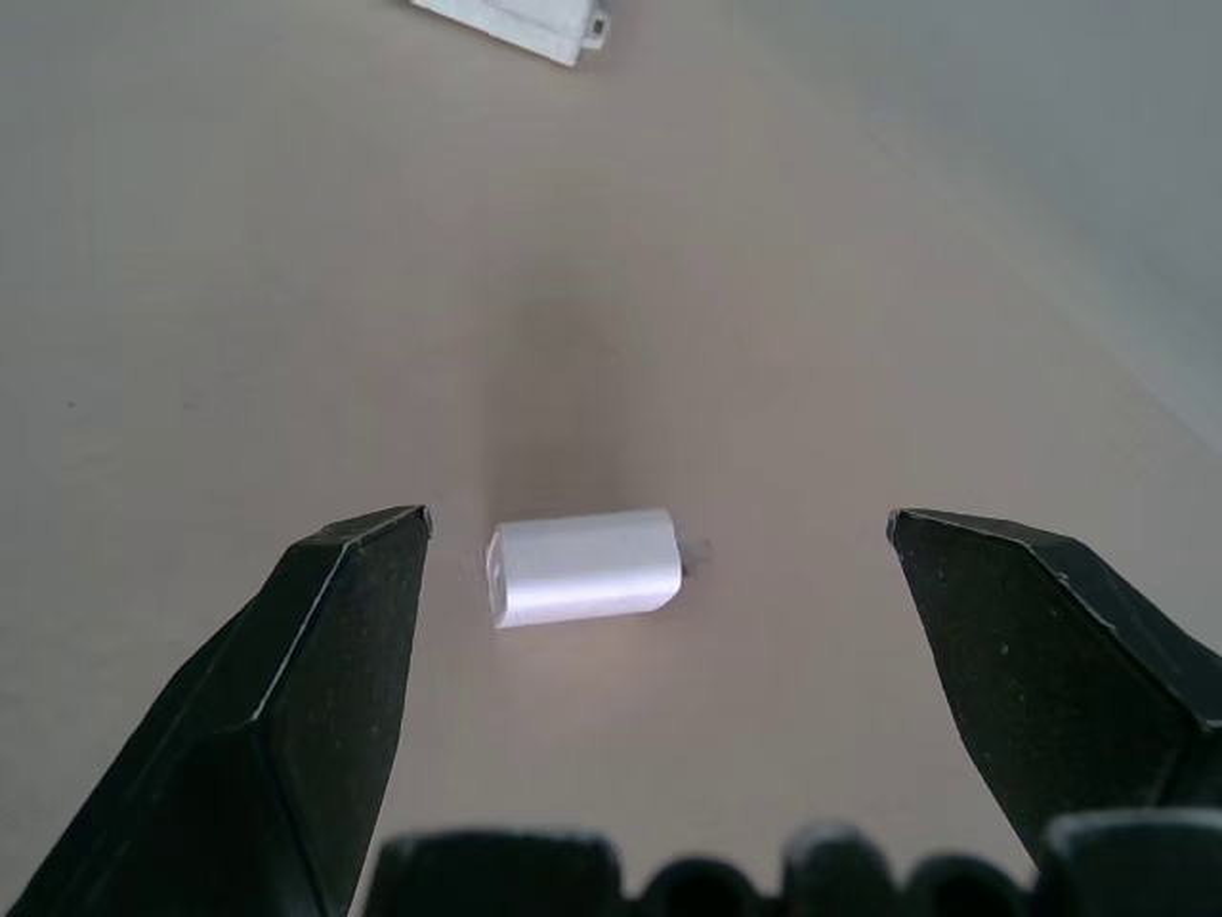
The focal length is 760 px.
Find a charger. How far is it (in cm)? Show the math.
Pixel: (585, 564)
Opposite edges: (580, 516), (590, 617)
Span in the image = sqrt((590 - 580)**2 + (617 - 516)**2) = 101 px
Physical span ~ 2.7 cm
Distance = focal length * physical span / span in the image = 760 * 2.7 / 101 = 20.3 cm
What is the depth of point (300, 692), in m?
0.063
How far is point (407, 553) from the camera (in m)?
0.095
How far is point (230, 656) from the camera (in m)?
0.063
